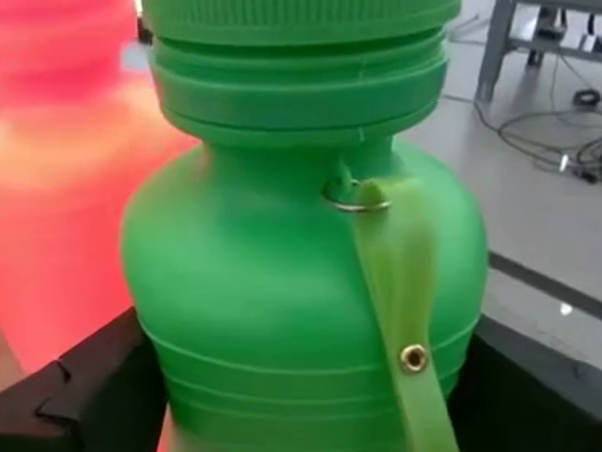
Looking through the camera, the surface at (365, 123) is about 64 millimeters away.
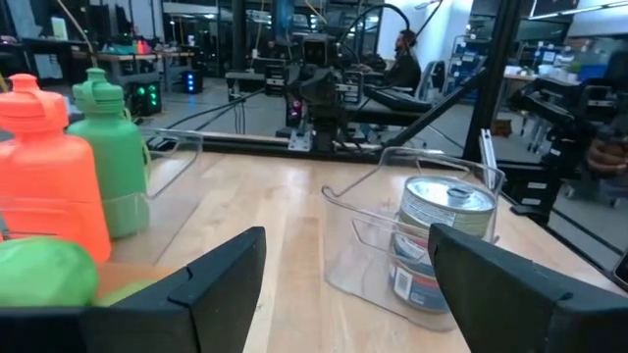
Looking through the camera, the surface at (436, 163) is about 779 millimeters away.
